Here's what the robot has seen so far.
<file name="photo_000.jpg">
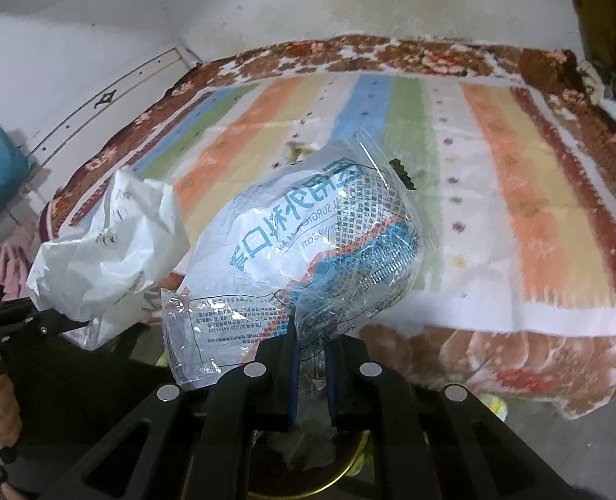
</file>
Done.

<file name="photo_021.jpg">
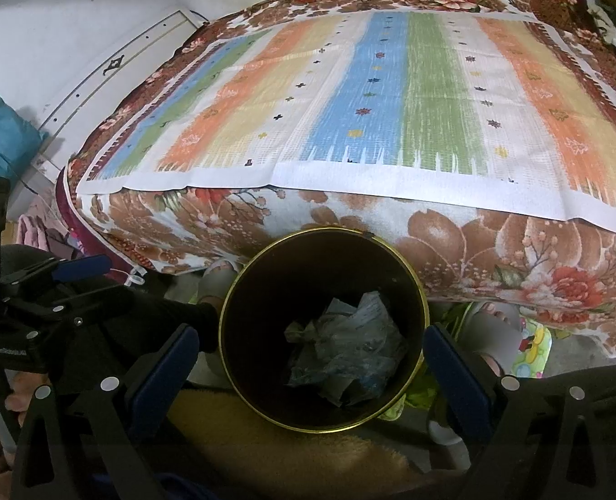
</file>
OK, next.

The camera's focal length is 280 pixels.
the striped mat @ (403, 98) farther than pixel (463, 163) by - 0.091 m.
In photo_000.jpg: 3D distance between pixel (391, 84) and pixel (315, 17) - 0.668 m.
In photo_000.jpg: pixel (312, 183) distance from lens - 0.118 m.
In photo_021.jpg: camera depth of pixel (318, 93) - 0.429 m.
